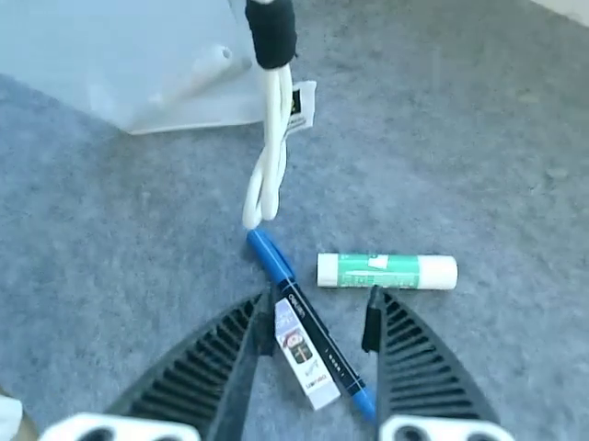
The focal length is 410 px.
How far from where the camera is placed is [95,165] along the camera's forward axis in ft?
1.00

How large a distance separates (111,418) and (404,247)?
0.723 feet

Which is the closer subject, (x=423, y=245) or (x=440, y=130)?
(x=423, y=245)

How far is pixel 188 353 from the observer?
0.10 m

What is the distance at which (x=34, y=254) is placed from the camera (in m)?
0.27

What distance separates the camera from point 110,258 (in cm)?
26.9

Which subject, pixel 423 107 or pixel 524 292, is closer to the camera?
pixel 524 292

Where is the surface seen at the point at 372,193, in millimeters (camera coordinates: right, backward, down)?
(47, -289, -19)

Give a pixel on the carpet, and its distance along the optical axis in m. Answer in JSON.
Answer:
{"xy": [515, 138], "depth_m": 0.309}

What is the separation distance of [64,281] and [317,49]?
10.48 inches

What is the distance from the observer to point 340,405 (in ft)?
0.74

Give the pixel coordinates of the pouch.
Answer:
[138,64]

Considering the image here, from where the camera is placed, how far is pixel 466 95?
330 mm

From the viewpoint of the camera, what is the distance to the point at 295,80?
13.46 inches

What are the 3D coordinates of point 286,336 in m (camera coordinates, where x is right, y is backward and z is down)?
(-0.010, -0.229, 0.064)

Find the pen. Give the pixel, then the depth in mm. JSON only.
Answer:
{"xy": [308, 323], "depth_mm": 238}

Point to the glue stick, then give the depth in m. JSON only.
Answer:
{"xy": [386, 271], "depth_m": 0.243}

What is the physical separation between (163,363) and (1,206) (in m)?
0.27

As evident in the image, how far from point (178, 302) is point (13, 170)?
0.553ft

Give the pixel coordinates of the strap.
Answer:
[267,175]

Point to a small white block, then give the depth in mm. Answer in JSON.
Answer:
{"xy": [301, 356], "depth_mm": 223}

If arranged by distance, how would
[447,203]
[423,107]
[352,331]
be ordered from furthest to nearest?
[423,107]
[447,203]
[352,331]

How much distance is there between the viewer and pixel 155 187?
0.966 feet
